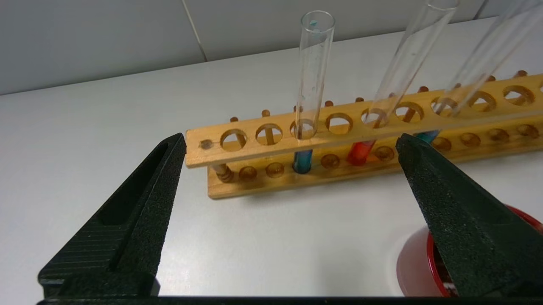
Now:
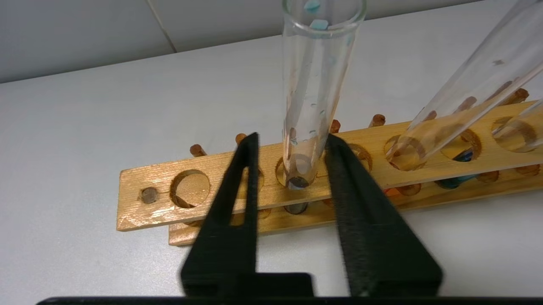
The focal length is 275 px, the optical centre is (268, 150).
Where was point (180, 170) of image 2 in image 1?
[226, 129]
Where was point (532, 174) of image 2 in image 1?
[474, 147]
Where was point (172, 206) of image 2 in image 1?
[221, 151]
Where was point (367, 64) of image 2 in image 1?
[357, 70]
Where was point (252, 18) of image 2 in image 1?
[268, 35]
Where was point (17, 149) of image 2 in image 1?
[85, 132]
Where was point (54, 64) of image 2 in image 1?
[111, 69]
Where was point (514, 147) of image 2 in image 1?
[445, 114]
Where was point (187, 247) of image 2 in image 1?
[221, 200]
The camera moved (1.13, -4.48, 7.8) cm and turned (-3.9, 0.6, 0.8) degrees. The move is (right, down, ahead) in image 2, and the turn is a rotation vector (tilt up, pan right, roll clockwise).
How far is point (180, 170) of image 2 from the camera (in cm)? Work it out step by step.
Same point in image 1: (226, 129)
Lens distortion: small
With the camera's turn undone = (226, 129) rotated by (3.9, -0.6, -0.8) degrees = (222, 111)
Shift in y = 111 - 170 = -59 px
Pixels from centre = 111 - 150 = -39 px
Depth = (focal length × move down - pixels from centre × move ahead) / shift = (275 × (-4.48) - (-39) × 7.8) / (-59) = (-1232 - (-304.2)) / (-59) = -927.8 / (-59) = 15.7 cm
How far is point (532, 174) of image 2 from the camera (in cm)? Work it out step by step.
Same point in image 1: (474, 147)
Lens distortion: small
With the camera's turn undone = (474, 147) rotated by (3.9, -0.6, -0.8) degrees = (470, 125)
Shift in x = 470 - 532 = -62 px
Pixels from centre = 470 - 268 = 202 px
Depth = (focal length × move right - pixels from centre × move ahead) / shift = (275 × 1.13 - 202 × 7.8) / (-62) = (310.75 - 1575.6) / (-62) = -1264.85 / (-62) = 20.4 cm
